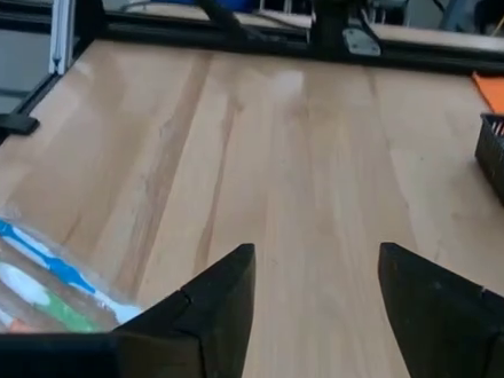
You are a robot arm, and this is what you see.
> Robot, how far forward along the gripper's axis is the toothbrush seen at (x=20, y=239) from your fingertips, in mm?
170 mm more.
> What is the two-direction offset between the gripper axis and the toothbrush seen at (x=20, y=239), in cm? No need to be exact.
You'd move 22 cm to the left and 8 cm down.
